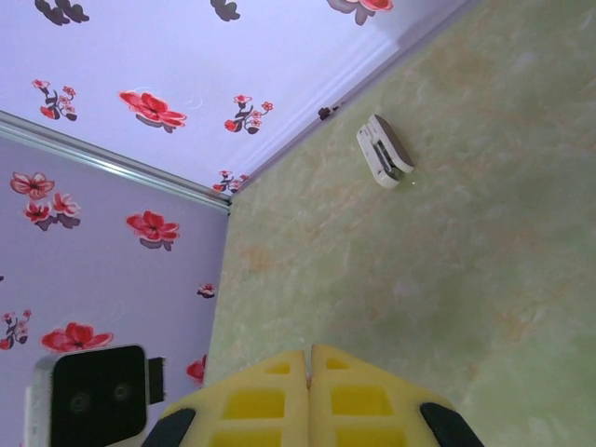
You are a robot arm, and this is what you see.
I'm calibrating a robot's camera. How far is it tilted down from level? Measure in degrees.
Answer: 31
